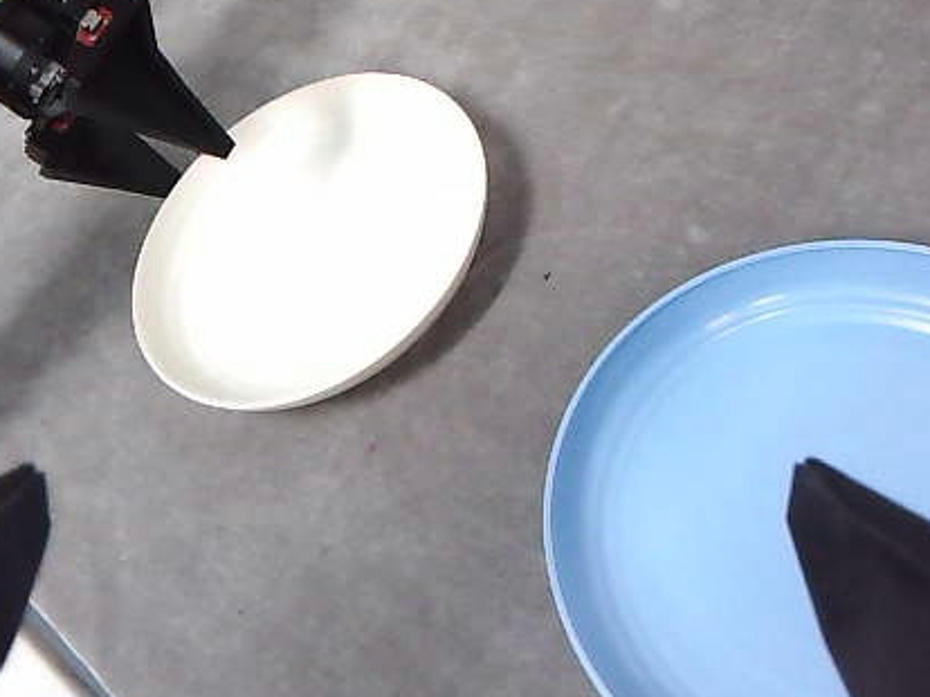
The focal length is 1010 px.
Q1. Of two statements, 'the blue plate seen at (917, 367) is left of the centre' and 'the blue plate seen at (917, 367) is right of the centre', which is false, the second or the first?
A1. the first

Q2. To push the white plate seen at (302, 255) off the farther of the photo's left and right edges, which side of it do I poke, right or left?
A2. left

